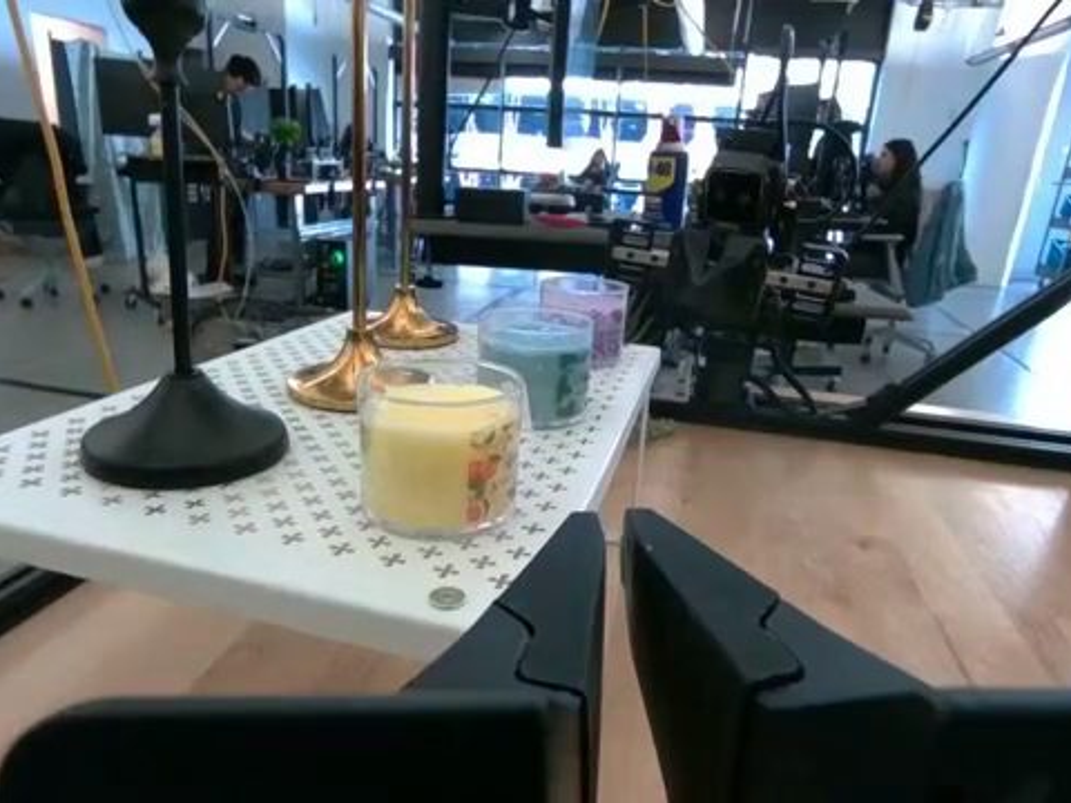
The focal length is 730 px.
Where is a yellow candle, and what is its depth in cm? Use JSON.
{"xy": [438, 427], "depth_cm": 20.6}
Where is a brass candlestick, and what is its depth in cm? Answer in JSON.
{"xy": [404, 331], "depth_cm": 42.4}
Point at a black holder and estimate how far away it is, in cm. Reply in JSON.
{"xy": [190, 442], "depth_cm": 23.9}
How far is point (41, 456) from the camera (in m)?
0.251
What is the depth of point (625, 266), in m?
0.596
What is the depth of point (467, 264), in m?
1.122
